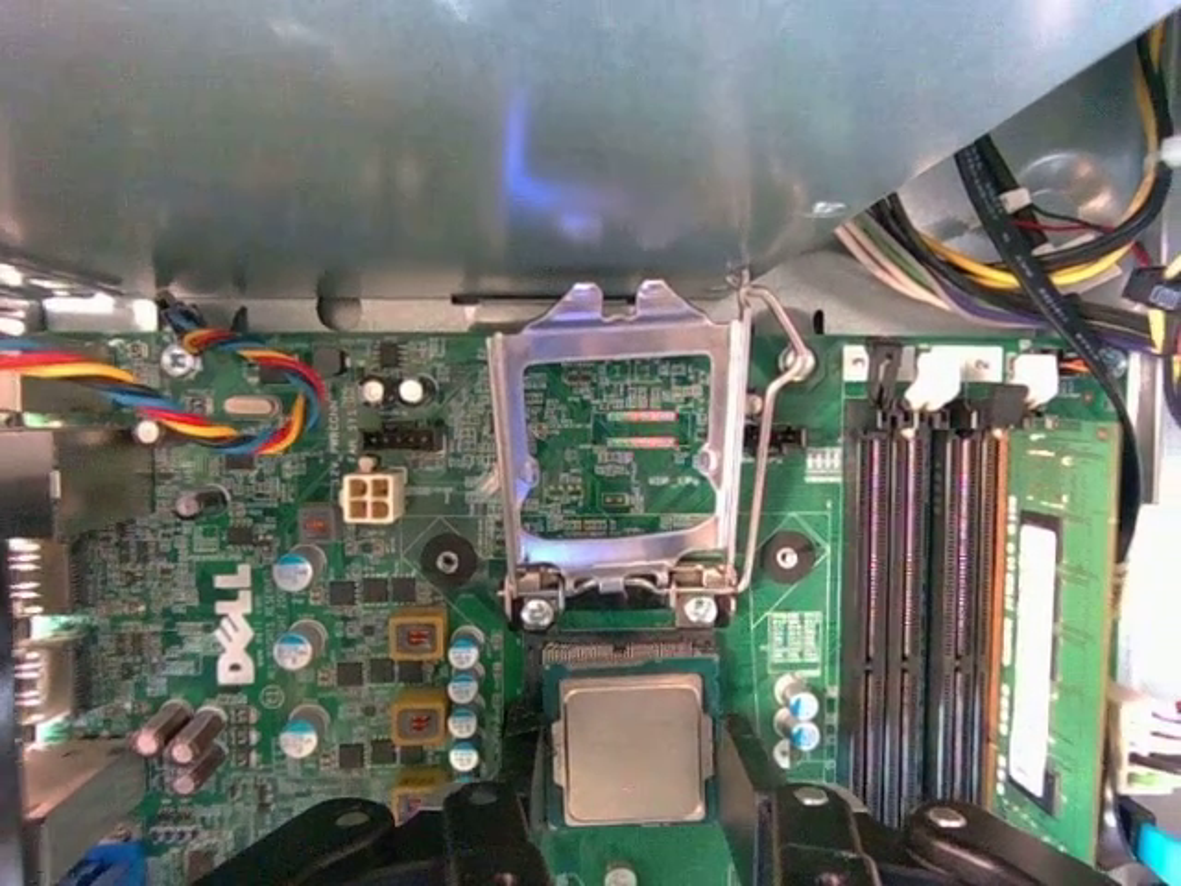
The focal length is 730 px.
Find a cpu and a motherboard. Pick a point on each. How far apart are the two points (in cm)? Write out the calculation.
Cpu: at (632, 748), depth: about 15.2 cm
Motherboard: at (222, 554), depth: about 15.8 cm
Offset across the image: about 9.7 cm
Depth offset = 15.8 - 15.2 = 0.6 cm
Distance = sqrt(offset across the image^2 + depth offset^2) = sqrt(9.7^2 + 0.6^2) = 9.7 cm
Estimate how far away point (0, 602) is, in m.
0.104
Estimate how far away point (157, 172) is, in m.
0.078
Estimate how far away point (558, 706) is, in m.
0.153
